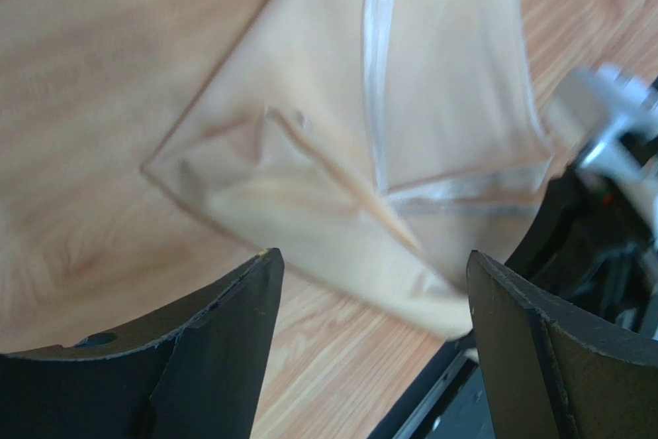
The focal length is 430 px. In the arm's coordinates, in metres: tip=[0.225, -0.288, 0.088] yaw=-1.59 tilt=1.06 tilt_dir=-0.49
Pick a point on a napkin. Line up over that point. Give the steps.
Napkin: pixel (364, 145)
Going straight down, the gripper lands at: (278, 249)
Gap right in the picture ≈ 0.050 m
Gap up in the picture ≈ 0.055 m
Picture right, in the arm's axes = (cos(yaw), sin(yaw)) = (cos(-1.59), sin(-1.59)) = (-0.019, -1.000)
Picture up, in the arm's axes = (-sin(yaw), cos(yaw)) = (1.000, -0.019)
Move = gap right * picture right + gap up * picture up = 0.050 * (-0.019, -1.000) + 0.055 * (1.000, -0.019) = (0.054, -0.051) m
New position = tip + move = (0.225, -0.288) + (0.054, -0.051) = (0.279, -0.339) m
Length of the move = sqrt(0.054^2 + (-0.051)^2) = 0.074 m
Lined up before the move (within 0.02 m)? 0.074 >= 0.02, so no
